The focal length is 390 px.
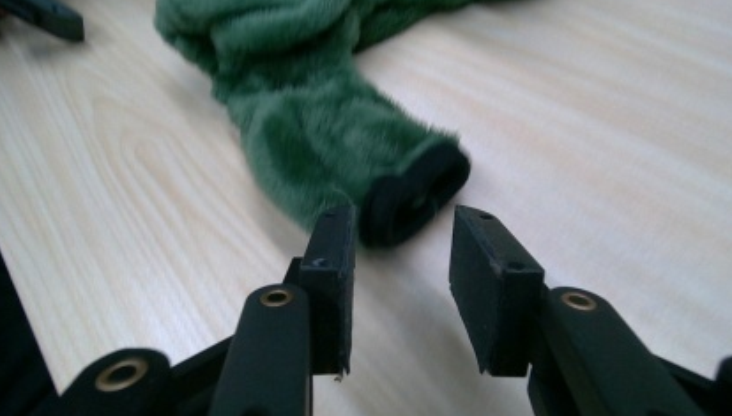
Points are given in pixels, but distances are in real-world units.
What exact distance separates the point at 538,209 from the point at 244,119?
4.93 inches

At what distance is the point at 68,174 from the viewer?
18.3 cm

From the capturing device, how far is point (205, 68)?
0.187m

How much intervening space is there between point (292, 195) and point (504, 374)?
0.263 feet

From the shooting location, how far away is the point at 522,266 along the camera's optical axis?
6.9 centimetres

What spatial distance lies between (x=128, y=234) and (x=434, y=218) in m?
0.126

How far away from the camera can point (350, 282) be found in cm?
8.0

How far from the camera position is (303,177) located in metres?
0.128

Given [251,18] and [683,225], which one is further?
[251,18]

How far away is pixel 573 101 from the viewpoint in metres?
0.158

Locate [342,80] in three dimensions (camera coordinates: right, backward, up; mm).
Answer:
(-11, -173, 57)

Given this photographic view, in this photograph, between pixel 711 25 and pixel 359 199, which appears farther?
pixel 711 25

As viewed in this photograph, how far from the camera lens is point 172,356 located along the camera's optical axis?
0.131 m

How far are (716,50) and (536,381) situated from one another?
17.7cm

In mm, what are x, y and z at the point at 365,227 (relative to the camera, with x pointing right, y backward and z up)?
(0, -115, -6)

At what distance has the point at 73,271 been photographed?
15.5 centimetres

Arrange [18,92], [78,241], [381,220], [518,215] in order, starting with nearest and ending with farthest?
1. [381,220]
2. [518,215]
3. [78,241]
4. [18,92]
